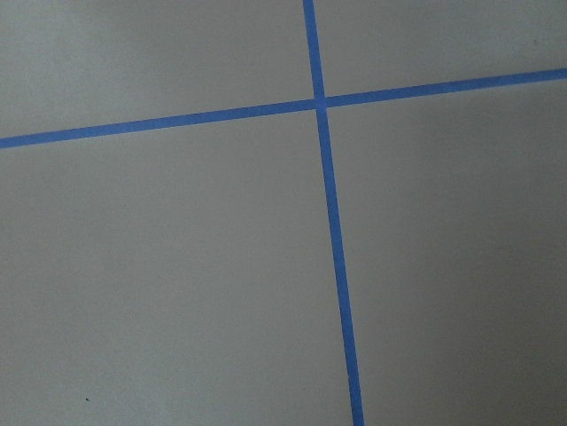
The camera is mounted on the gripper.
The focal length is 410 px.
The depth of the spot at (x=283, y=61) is 0.391 m.
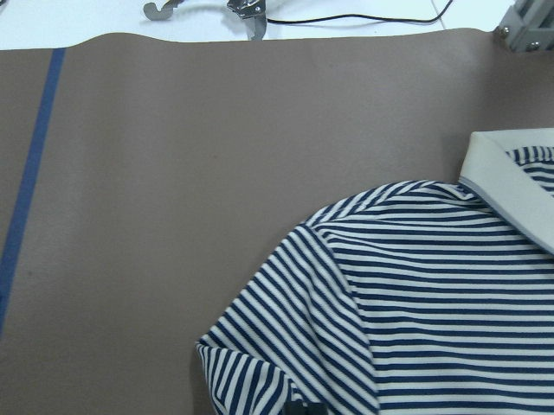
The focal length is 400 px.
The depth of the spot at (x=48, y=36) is 0.476 m.
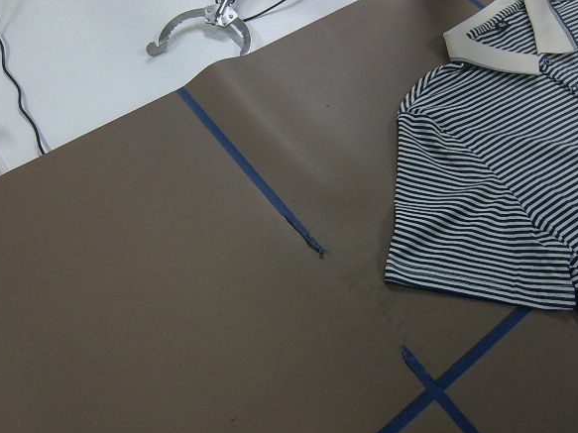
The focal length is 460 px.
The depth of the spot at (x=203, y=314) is 0.398 m.
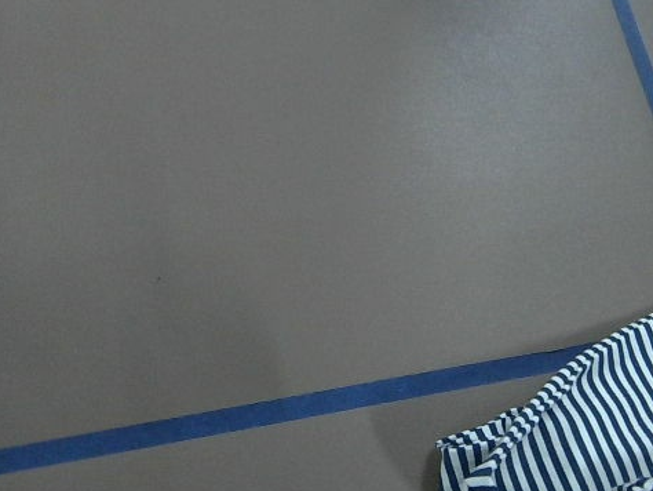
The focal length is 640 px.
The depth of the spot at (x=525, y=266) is 0.299 m.
